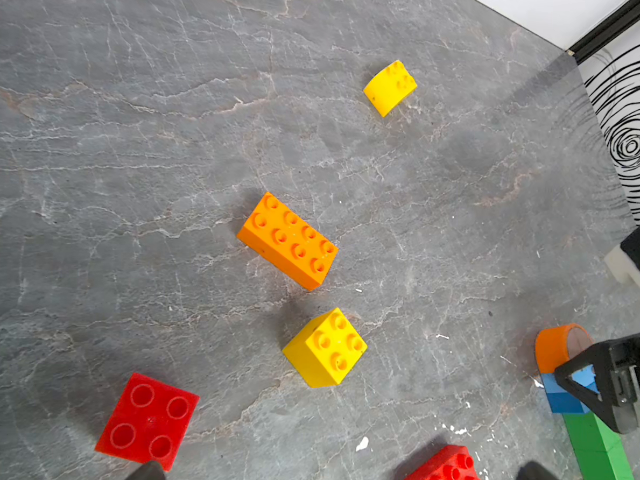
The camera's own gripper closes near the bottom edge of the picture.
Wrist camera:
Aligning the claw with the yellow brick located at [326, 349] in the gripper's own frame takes 9 millimeters left and 45 millimeters down.
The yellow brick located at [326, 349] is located 114 millimeters from the end effector's fingertips.
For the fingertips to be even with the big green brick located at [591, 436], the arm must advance 183 millimeters.
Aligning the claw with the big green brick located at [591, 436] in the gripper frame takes 245 millimeters right and 208 millimeters down.
